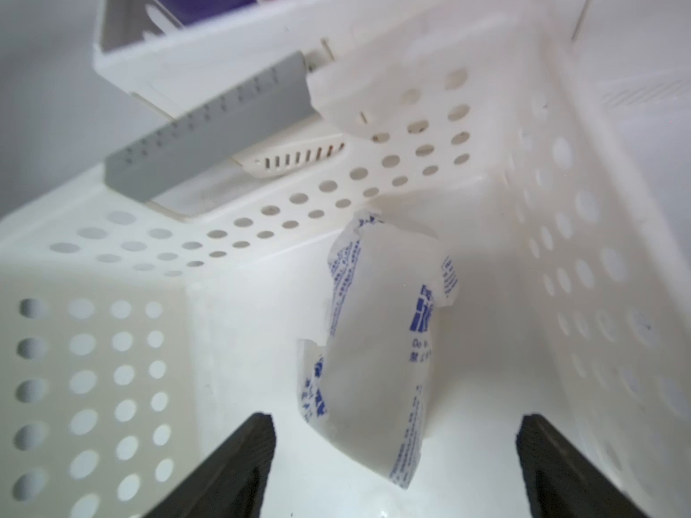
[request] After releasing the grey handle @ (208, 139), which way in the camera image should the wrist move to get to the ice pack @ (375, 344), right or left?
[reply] Right
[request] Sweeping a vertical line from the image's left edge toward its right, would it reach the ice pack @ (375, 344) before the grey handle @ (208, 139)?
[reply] No
